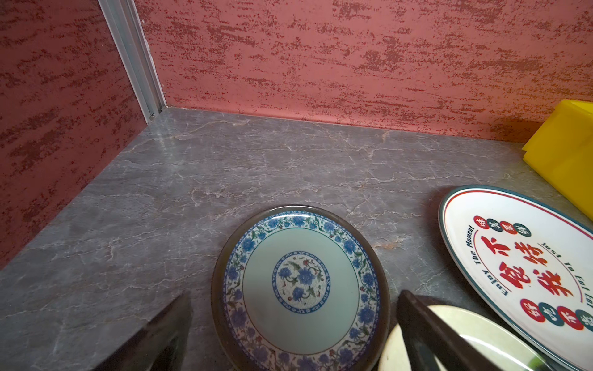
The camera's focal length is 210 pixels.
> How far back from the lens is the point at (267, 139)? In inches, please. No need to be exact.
14 inches
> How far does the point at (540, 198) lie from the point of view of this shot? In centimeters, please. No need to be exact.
31 centimeters
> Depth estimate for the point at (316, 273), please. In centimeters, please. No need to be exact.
21 centimeters
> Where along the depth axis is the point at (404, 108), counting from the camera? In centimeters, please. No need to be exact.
43 centimeters
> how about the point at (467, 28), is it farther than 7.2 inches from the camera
Yes
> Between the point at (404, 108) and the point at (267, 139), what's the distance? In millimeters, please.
292 millimeters
